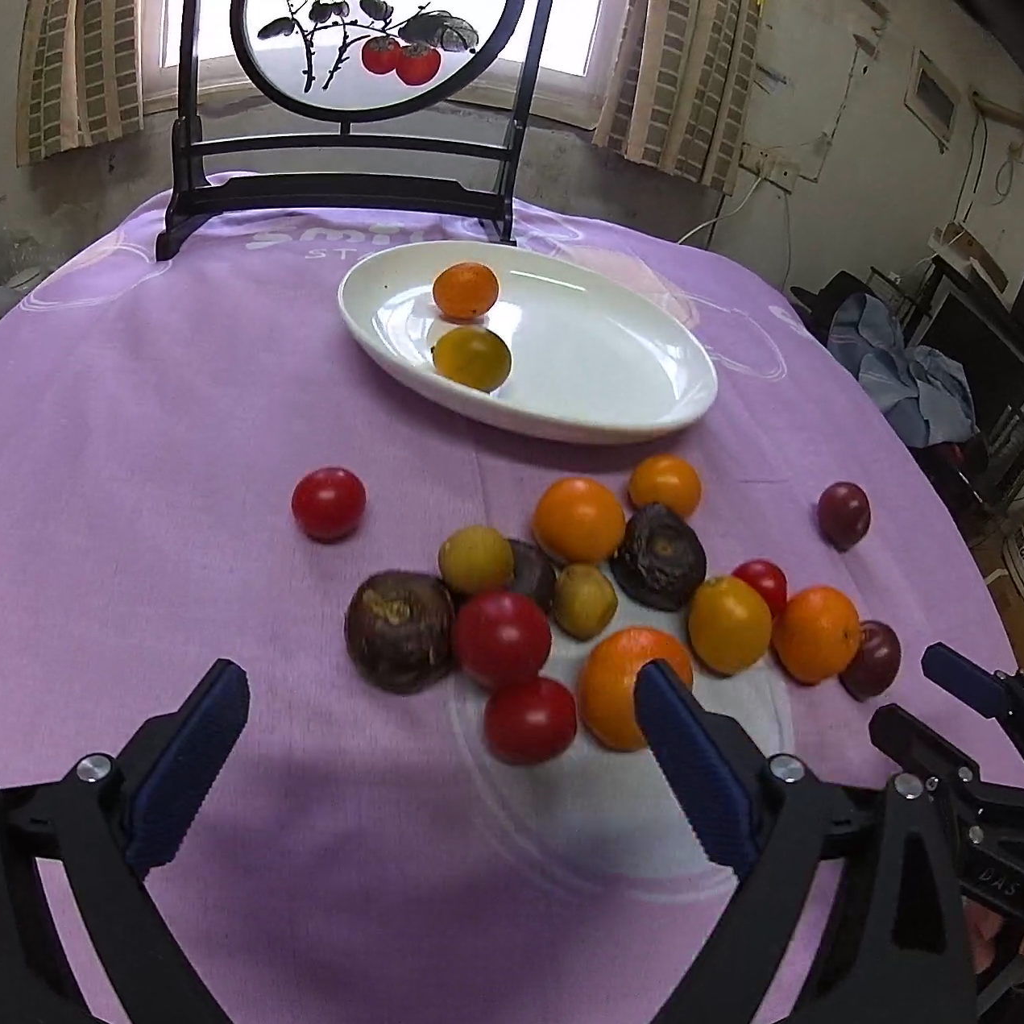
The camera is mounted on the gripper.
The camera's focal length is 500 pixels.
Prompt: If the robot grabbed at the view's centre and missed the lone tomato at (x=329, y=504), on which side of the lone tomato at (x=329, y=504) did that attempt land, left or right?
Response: Right.

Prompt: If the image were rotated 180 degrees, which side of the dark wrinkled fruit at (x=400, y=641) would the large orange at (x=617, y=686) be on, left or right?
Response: Left.

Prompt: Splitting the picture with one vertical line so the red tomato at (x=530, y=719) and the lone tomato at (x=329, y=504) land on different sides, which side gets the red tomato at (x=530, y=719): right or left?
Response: Right.

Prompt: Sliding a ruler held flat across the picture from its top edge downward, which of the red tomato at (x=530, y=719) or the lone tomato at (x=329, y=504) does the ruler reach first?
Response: The lone tomato.

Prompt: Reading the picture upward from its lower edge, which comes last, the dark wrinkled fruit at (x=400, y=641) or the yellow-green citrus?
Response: The yellow-green citrus.

